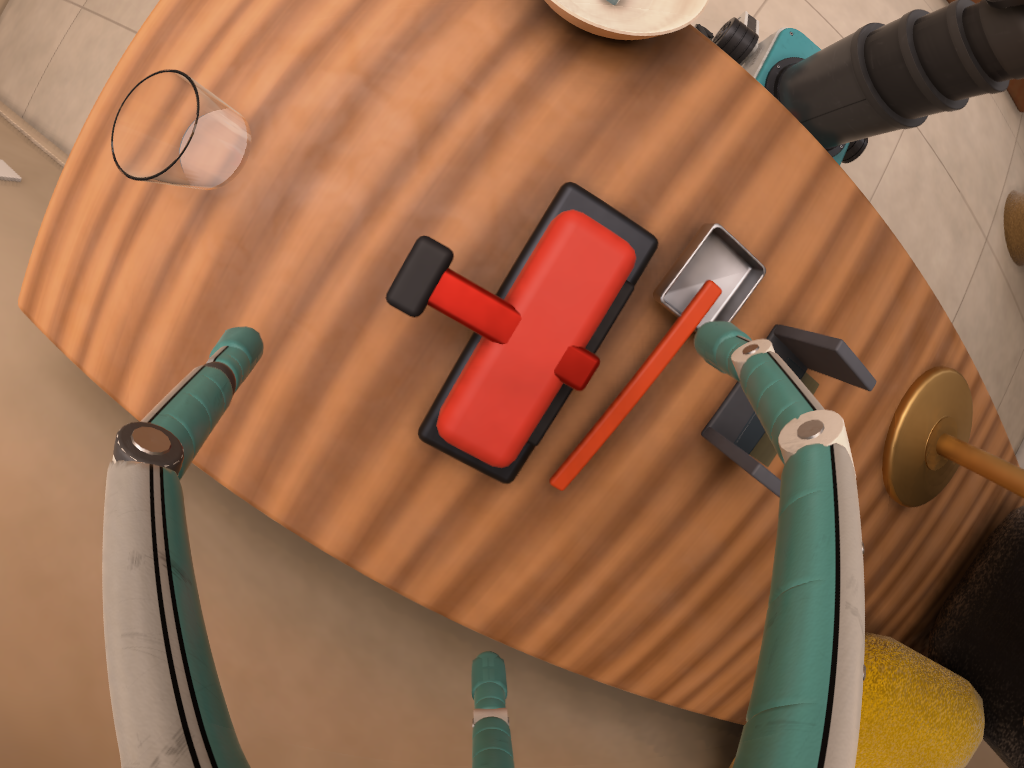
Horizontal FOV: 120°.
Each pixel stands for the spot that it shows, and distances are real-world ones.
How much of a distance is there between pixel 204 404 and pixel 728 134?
1.230 ft

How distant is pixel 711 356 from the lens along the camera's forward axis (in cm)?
15.2

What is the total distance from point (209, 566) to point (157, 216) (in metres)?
0.306

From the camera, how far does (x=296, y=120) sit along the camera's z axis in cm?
29.1

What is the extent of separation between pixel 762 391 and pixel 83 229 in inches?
19.07

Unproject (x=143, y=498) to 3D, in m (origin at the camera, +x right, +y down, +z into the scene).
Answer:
(-0.059, 0.018, 0.061)

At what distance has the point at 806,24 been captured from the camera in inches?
37.89

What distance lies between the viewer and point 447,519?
14.54 inches

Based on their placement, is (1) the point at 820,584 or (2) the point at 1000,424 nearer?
(1) the point at 820,584

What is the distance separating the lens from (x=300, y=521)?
1.188 ft

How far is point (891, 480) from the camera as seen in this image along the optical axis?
387 millimetres

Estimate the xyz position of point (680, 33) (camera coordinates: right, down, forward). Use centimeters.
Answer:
(13.0, -26.9, 29.2)

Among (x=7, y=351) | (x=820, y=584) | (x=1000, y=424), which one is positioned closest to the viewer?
(x=820, y=584)

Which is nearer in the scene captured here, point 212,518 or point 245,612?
point 245,612

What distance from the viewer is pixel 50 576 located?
0.228m

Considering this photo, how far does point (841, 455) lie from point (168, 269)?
41.4cm

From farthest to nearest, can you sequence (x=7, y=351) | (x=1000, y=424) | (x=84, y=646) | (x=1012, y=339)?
1. (x=1012, y=339)
2. (x=1000, y=424)
3. (x=7, y=351)
4. (x=84, y=646)

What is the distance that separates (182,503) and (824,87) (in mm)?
827

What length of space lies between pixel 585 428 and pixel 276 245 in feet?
0.865

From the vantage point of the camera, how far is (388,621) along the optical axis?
1.523ft

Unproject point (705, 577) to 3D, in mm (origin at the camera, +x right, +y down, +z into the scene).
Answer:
(179, 179, 403)

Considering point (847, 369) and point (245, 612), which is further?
point (245, 612)

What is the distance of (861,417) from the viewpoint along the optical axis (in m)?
0.379
